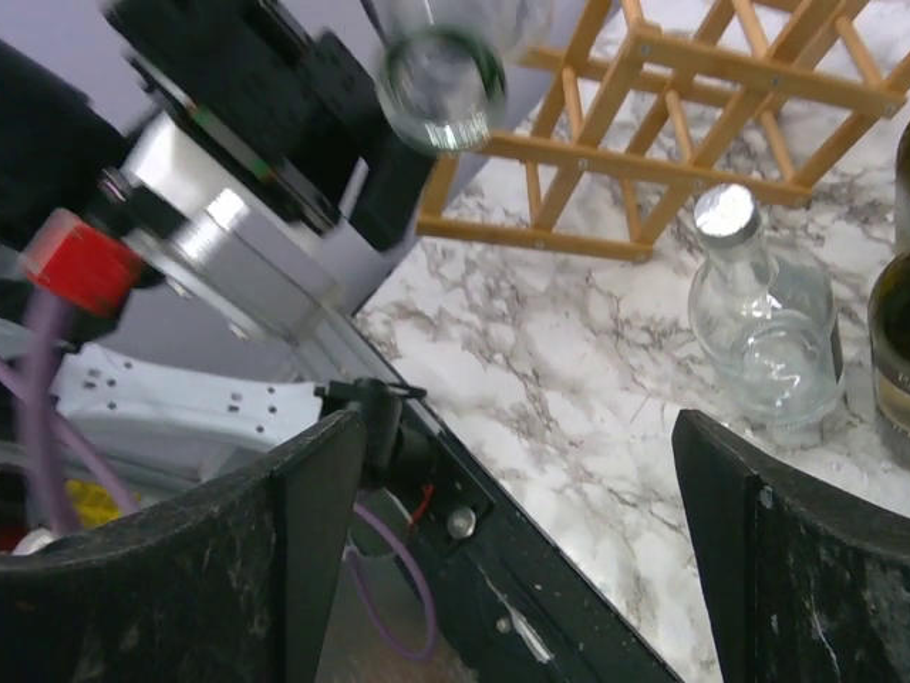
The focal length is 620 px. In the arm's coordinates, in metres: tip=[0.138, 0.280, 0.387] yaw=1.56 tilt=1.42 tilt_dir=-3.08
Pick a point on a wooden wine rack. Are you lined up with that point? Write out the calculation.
Wooden wine rack: pixel (771, 74)
Going straight down, the gripper lands at: (771, 609)
Gap right in the picture ≈ 0.088 m
Gap up in the picture ≈ 0.329 m
Picture right, in the arm's axes = (cos(yaw), sin(yaw)) = (cos(1.56), sin(1.56)) = (0.011, 1.000)
Picture up, in the arm's axes = (-sin(yaw), cos(yaw)) = (-1.000, 0.011)
Move = gap right × picture right + gap up × picture up = 0.088 × (0.011, 1.000) + 0.329 × (-1.000, 0.011) = (-0.328, 0.092) m
Target = tip + move = (0.138, 0.280) + (-0.328, 0.092) = (-0.190, 0.372) m
Length of the move = √((-0.328)² + 0.092²) = 0.341 m
Lined up (within 0.02 m)? 0.341 ≥ 0.02, so no
